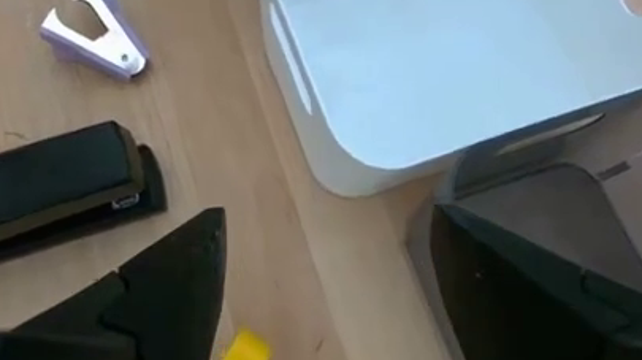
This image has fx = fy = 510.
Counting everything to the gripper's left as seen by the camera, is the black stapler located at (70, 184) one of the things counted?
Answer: yes
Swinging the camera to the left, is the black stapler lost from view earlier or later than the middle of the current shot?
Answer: later
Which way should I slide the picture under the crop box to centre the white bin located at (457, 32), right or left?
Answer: left
